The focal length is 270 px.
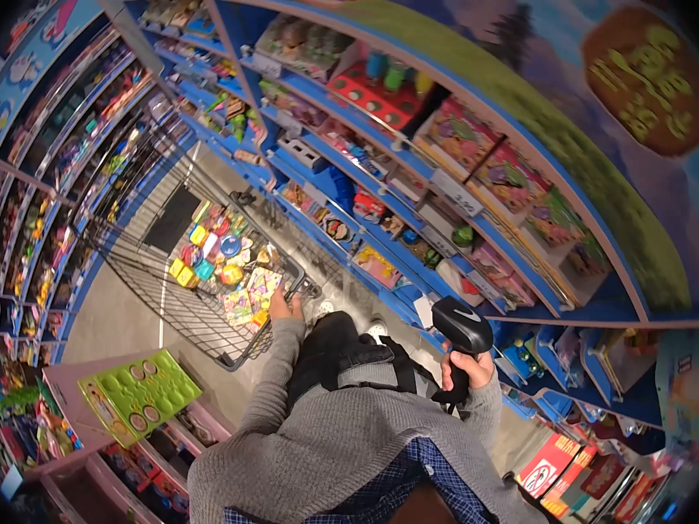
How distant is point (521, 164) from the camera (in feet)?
1.02

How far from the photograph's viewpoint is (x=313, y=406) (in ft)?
0.88

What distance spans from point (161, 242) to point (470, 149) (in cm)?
105.2

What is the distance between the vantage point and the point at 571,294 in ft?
1.11

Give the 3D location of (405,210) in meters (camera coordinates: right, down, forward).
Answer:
(0.129, -0.118, 0.605)

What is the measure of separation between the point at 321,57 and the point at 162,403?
1.44 meters

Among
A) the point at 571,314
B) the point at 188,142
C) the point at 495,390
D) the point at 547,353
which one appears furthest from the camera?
the point at 188,142

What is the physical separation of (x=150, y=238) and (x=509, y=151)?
43.71 inches

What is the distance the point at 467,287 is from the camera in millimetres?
795

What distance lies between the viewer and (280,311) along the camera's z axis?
556 mm

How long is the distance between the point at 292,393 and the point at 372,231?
0.53 metres

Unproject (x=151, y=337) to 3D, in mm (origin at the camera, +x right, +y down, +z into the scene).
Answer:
(-1284, 490, 1349)

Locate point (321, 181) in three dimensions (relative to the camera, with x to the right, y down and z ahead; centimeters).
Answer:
(-9.3, -26.2, 85.1)

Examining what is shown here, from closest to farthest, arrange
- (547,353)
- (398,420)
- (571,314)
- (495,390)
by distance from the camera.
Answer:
(398,420), (495,390), (571,314), (547,353)

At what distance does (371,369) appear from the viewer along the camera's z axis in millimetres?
426

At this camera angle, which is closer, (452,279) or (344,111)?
(344,111)

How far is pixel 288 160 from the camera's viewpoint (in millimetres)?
858

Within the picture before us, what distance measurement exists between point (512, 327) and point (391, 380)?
60.1 cm

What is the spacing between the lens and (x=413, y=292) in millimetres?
1017

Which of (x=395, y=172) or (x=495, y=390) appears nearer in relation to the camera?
(x=495, y=390)

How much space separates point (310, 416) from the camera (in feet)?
0.81

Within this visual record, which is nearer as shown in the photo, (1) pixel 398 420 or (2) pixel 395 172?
(1) pixel 398 420

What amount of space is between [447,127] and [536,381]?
85.4cm
